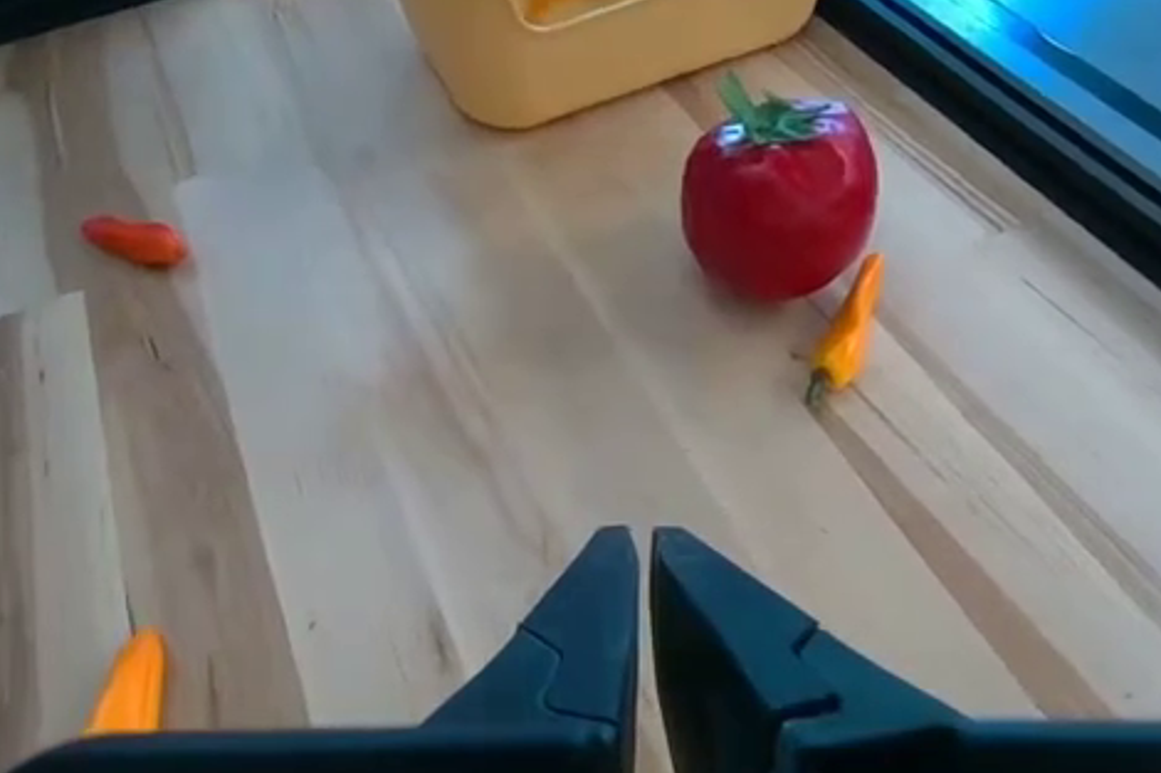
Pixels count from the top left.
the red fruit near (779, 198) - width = 6 centimeters
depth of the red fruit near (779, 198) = 25 centimeters
